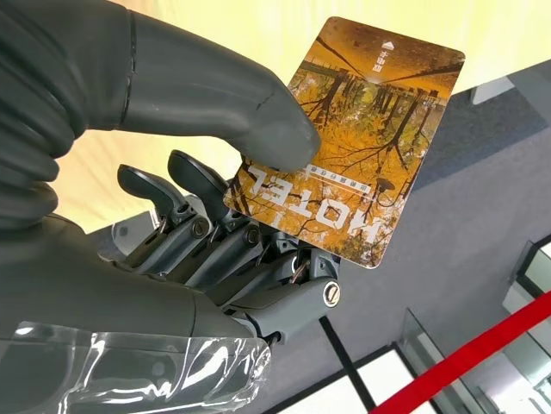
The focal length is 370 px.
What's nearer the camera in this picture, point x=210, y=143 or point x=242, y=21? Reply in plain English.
Measured from the camera, the closer of point x=210, y=143 and point x=242, y=21 is point x=242, y=21.

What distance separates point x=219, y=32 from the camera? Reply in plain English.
The depth at point x=219, y=32 is 227 millimetres.

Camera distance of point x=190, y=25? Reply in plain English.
Point x=190, y=25 sits 218 millimetres from the camera.

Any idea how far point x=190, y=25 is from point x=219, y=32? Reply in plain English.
A string stretched from point x=190, y=25 to point x=219, y=32 would measure 18 millimetres.

